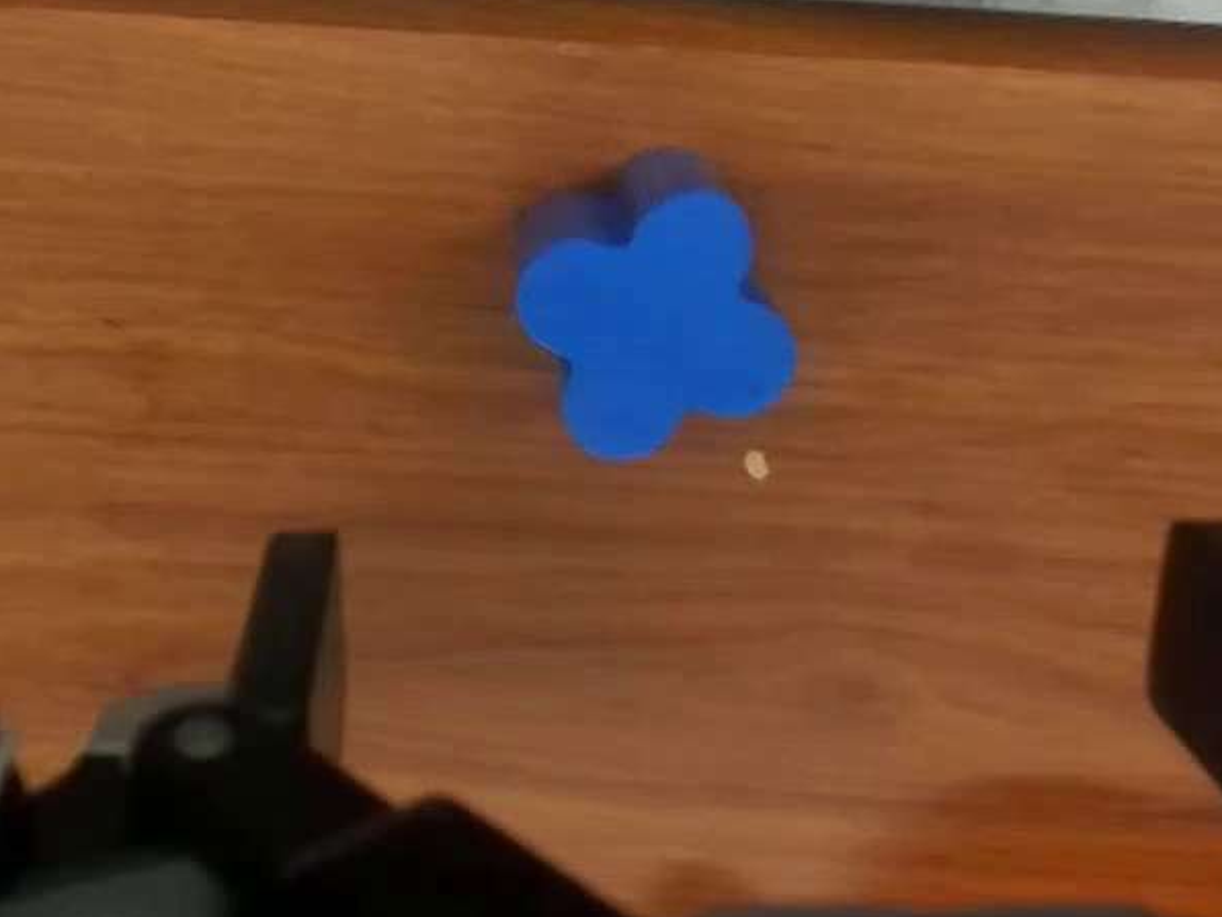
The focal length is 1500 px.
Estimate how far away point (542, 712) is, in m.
0.29
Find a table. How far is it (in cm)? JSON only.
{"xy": [99, 294], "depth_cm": 26.7}
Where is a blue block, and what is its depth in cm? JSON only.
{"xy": [657, 323], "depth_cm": 22.5}
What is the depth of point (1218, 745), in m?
0.15
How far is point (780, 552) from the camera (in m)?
0.28
